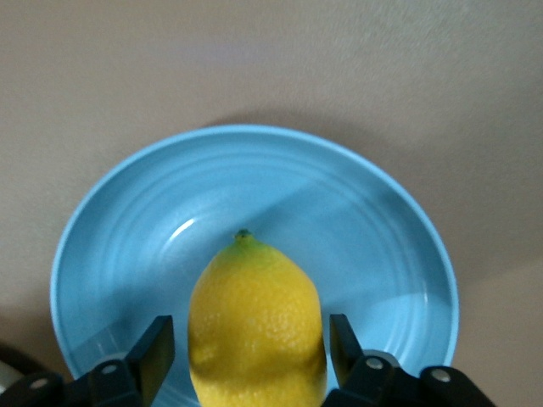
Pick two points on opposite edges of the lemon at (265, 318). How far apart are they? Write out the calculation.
Physical size ≈ 5.6 cm
Endpoints: (188, 318), (321, 318)
Apparent size = 321 − 188 = 133 px
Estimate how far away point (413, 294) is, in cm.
16.3
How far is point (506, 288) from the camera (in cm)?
17.8
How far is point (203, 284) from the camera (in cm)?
14.2
